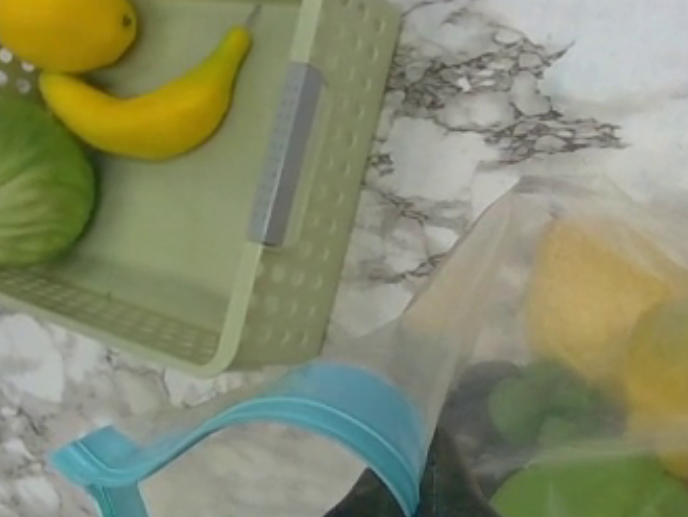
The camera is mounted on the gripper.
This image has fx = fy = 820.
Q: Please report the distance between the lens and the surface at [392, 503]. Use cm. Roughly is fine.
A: Somewhere near 10 cm.
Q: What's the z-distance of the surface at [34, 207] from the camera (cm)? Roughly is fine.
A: Its depth is about 49 cm.
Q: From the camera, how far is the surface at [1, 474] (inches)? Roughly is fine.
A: Estimated at 23 in.
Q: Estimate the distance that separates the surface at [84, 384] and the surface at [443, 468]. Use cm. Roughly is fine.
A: Roughly 46 cm.
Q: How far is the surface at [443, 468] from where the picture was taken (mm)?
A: It's 118 mm away.
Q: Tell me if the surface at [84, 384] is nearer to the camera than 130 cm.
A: yes
